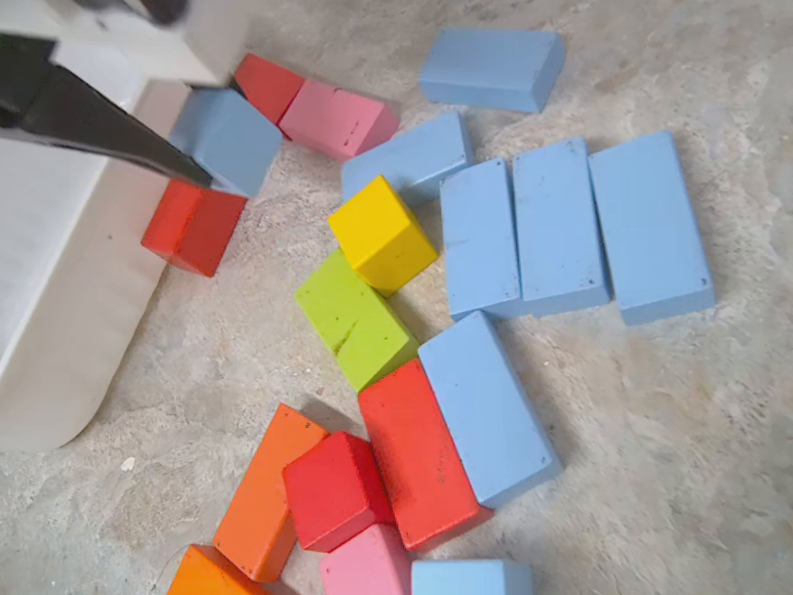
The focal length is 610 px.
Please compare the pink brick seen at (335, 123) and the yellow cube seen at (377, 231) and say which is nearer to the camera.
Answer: The yellow cube.
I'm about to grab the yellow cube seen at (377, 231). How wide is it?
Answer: Approximately 3.1 cm.
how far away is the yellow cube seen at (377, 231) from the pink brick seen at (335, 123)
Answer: Approximately 8.4 cm.
